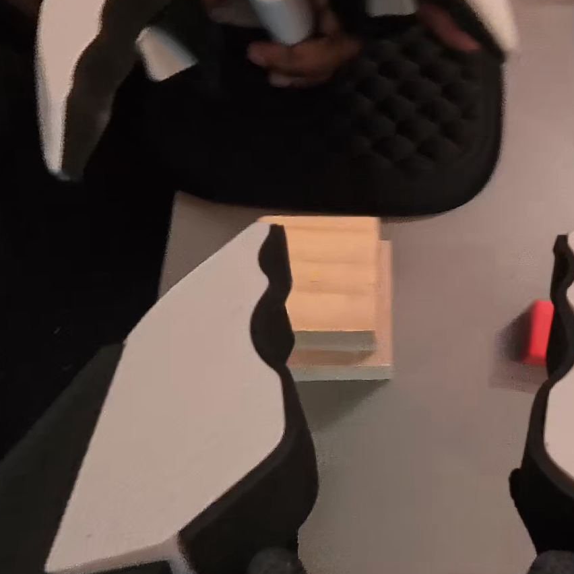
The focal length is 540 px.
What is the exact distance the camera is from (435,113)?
259 mm

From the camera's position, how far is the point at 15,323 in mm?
294

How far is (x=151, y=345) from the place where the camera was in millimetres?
97

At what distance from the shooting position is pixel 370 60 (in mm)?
274

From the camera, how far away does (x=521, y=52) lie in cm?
27.8

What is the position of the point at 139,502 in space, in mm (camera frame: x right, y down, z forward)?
(-16, 26, 73)

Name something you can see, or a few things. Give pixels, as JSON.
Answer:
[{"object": "red cube", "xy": [533, 331]}]

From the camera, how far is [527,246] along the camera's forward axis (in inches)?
9.84

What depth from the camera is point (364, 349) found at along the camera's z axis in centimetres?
19.7

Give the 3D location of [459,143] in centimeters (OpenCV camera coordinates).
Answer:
(8.7, -7.2, 25.2)

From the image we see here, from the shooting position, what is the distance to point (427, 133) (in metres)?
0.256
